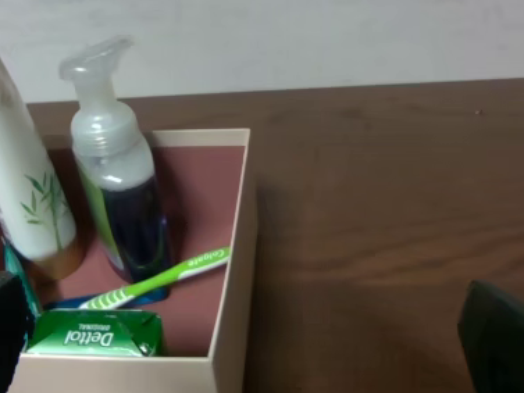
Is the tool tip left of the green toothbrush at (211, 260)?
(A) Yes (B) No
B
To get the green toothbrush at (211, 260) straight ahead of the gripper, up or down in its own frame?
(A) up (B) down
B
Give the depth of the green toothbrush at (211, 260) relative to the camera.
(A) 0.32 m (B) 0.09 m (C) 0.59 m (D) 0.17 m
A
